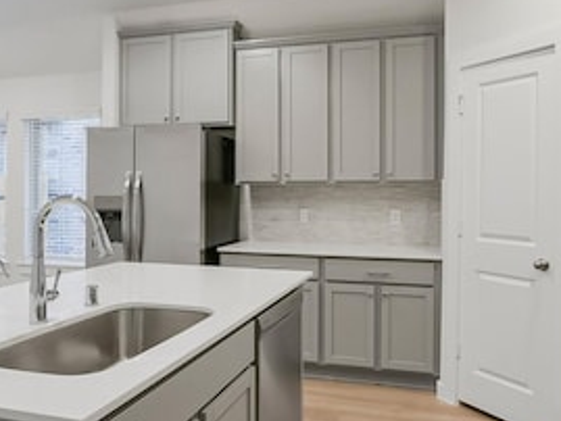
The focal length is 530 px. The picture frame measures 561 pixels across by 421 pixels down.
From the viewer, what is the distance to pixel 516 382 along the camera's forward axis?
304 cm

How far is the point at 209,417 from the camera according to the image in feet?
5.31

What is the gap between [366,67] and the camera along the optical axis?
3932 mm

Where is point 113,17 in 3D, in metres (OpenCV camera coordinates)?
(-1.42, -1.66, 4.44)

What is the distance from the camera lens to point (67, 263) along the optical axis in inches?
220

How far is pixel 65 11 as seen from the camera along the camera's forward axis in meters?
4.41

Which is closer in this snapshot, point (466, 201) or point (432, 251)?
point (466, 201)

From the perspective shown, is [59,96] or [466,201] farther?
[59,96]

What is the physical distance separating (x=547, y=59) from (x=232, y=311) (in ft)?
7.13

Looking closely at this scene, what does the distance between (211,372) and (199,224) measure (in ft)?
7.81

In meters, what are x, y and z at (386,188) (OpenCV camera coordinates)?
(0.87, -0.19, 4.31)

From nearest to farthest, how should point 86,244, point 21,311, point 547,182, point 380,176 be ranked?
1. point 21,311
2. point 547,182
3. point 380,176
4. point 86,244

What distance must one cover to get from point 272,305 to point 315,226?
240 centimetres

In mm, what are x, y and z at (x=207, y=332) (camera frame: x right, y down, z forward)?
(-216, 356, 1595)

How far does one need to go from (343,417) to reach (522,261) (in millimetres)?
1395

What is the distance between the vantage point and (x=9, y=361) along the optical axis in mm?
1534

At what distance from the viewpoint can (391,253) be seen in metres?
3.82

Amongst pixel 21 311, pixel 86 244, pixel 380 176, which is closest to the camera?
pixel 21 311

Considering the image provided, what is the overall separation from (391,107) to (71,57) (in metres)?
3.26

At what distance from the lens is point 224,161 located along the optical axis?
4288 millimetres

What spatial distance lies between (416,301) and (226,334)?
2.30 meters

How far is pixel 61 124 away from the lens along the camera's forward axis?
221 inches

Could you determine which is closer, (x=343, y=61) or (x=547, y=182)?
(x=547, y=182)
